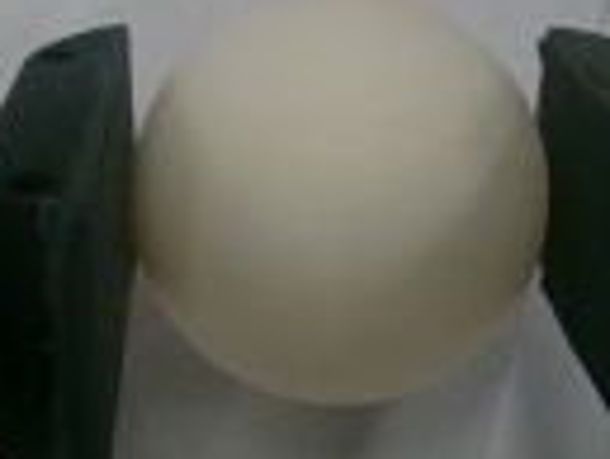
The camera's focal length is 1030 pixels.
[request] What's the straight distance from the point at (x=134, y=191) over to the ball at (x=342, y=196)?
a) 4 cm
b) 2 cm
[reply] b) 2 cm
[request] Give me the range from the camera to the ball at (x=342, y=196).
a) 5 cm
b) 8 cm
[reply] b) 8 cm
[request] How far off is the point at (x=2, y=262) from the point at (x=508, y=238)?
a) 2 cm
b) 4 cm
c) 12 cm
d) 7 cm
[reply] b) 4 cm
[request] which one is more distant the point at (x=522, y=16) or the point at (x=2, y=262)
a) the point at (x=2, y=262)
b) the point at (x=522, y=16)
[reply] b) the point at (x=522, y=16)
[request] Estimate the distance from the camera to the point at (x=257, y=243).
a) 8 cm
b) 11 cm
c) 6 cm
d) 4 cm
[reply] a) 8 cm
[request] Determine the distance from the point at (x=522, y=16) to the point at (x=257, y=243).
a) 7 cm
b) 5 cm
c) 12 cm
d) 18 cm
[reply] a) 7 cm
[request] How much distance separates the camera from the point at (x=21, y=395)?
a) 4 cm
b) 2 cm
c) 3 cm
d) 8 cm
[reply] d) 8 cm
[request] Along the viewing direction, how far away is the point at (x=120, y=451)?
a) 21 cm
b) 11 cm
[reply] b) 11 cm
